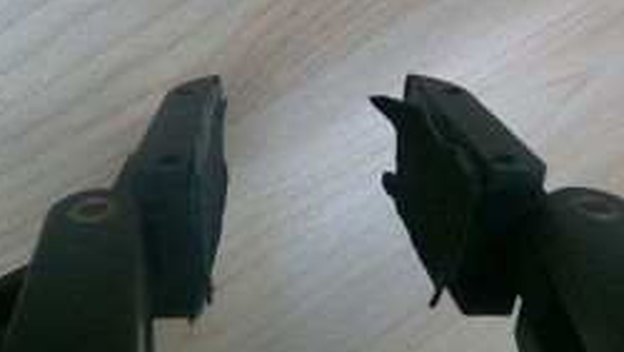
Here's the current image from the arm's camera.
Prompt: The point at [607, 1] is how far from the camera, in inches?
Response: 7.3 in

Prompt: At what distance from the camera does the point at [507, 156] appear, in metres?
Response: 0.083 m

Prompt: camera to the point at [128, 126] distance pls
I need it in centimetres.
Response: 15.0 cm

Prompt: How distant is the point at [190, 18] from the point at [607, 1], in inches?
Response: 5.5 in

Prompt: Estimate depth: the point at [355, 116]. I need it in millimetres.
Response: 166 mm

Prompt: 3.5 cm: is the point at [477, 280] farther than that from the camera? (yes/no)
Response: Yes

